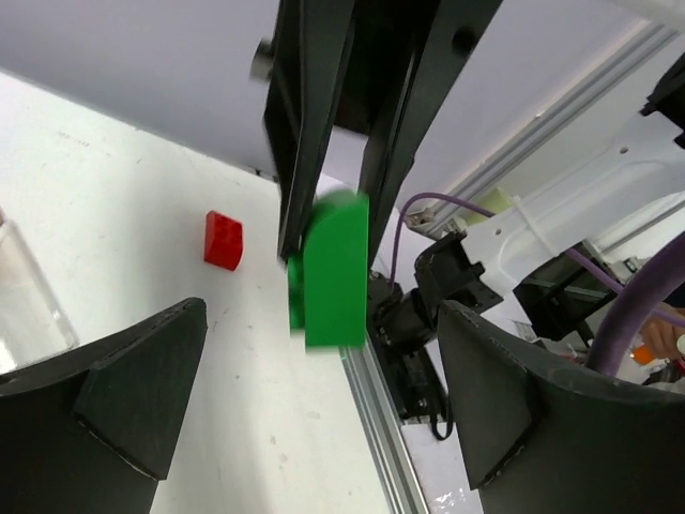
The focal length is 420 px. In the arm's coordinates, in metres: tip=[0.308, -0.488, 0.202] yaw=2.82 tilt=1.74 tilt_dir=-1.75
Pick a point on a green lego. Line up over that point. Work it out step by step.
Green lego: at (329, 275)
Going straight down, the gripper lands at: (319, 308)
Error right in the image ≈ -0.010 m (as if seen from straight overhead; perspective puts the point's pixel right of the landing spot)
Error up in the image ≈ -0.008 m (as if seen from straight overhead; perspective puts the point's pixel above the landing spot)
Image right, in the arm's axes = (cos(yaw), sin(yaw)) = (cos(2.82), sin(2.82)) = (-0.949, 0.316)
Image up, in the arm's axes = (-sin(yaw), cos(yaw)) = (-0.316, -0.949)
Move = error right · image right + error up · image up = -0.010 · (-0.949, 0.316) + (-0.008) · (-0.316, -0.949) = (0.012, 0.004) m
Goal = tip + move = (0.308, -0.488) + (0.012, 0.004) = (0.320, -0.484) m
Distance to move = √(0.012² + 0.004²) = 0.013 m
Already lined up (within 0.02 m)? 0.013 < 0.02, so yes
